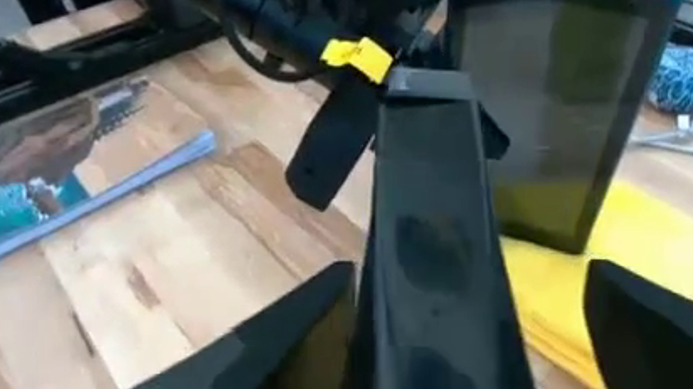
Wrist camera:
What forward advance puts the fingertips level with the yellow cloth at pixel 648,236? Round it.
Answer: 25 centimeters
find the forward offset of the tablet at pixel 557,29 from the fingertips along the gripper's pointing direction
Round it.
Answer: 19 centimeters
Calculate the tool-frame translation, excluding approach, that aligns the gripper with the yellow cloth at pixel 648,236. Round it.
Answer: 15 centimeters right, then 10 centimeters down
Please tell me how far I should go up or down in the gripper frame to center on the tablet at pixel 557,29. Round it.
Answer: 4 centimeters up
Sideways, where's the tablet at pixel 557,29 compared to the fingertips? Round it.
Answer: 5 centimeters right
